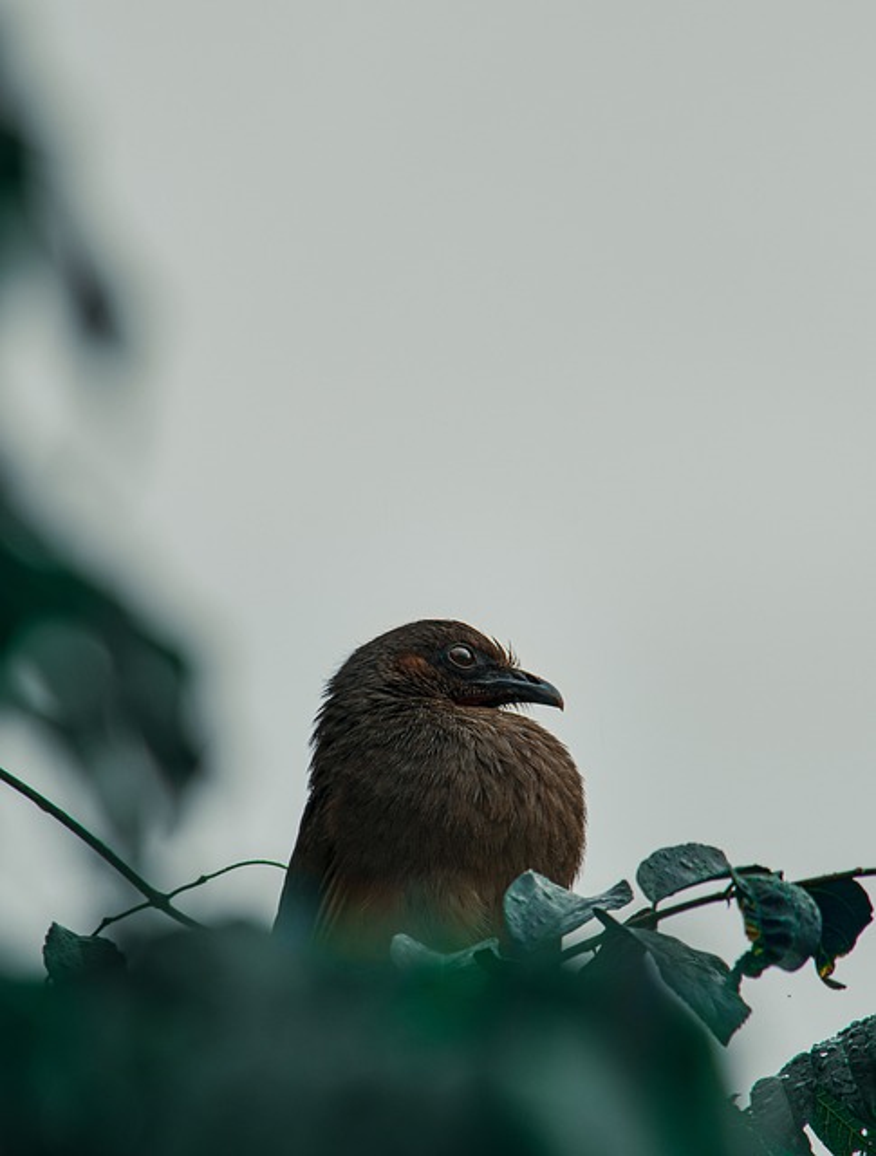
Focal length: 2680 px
width of the brown bird at pixel column 427, row 797 in scene	2.7 in
measured depth of the brown bird at pixel column 427, row 797	24.1 in
